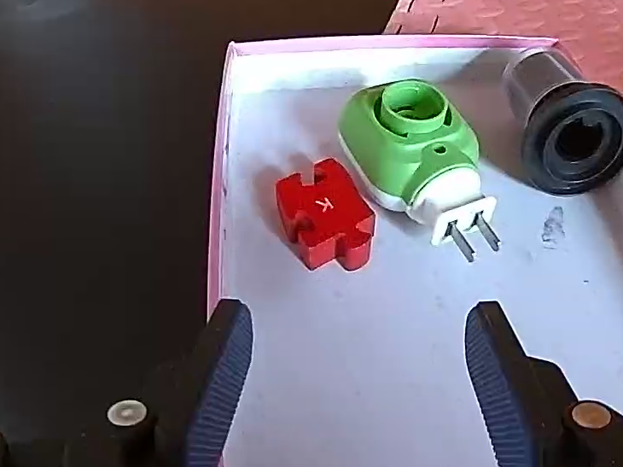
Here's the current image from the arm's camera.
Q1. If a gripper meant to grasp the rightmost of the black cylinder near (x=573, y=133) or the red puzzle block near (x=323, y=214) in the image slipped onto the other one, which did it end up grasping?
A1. The red puzzle block

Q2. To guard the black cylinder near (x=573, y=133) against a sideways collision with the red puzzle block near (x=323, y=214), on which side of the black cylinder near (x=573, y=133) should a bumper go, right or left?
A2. Left

